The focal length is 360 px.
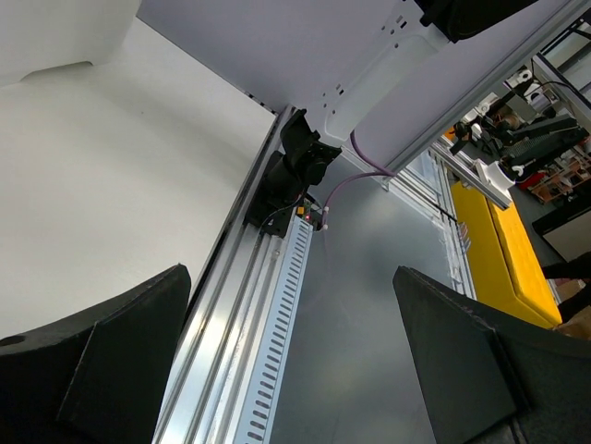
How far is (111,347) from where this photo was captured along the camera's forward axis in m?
0.085

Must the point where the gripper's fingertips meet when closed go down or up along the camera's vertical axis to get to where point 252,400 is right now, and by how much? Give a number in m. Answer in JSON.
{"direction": "down", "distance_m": 0.176}

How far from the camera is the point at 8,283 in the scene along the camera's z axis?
330 millimetres

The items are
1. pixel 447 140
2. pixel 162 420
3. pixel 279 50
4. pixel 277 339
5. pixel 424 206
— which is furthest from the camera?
pixel 447 140

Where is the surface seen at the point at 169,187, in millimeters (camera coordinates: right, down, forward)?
(-179, -53, 503)

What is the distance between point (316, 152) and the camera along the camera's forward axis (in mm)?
519

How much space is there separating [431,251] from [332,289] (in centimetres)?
37.8

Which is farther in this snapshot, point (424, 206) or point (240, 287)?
point (424, 206)

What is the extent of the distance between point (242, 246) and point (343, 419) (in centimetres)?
26.5

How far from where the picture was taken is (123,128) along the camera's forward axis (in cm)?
51.6

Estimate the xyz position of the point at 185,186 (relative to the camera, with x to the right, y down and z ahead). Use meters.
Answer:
(-0.162, -0.056, 0.522)

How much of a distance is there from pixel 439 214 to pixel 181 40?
78.0 centimetres

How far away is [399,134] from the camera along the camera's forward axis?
85.3 cm

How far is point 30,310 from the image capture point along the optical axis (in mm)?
327

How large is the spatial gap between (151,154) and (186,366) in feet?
0.994

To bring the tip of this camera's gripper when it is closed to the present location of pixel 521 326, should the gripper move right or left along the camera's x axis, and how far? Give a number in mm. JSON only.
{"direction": "right", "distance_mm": 53}

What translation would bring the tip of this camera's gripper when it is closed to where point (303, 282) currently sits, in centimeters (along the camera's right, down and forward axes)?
(1.2, 6.7, 39.8)

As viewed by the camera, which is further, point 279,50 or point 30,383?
point 279,50

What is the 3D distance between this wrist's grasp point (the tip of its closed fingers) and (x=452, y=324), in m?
0.070

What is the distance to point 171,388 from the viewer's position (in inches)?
14.17

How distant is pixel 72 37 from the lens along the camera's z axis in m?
0.463

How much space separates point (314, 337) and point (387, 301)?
0.649 feet

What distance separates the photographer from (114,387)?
8.7cm

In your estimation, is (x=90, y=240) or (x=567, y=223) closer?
(x=90, y=240)

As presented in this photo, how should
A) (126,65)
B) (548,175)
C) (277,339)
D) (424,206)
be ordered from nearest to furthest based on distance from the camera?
1. (277,339)
2. (126,65)
3. (424,206)
4. (548,175)

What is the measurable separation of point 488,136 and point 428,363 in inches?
55.47

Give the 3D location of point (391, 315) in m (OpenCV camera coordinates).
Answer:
(0.164, 0.157, 0.625)
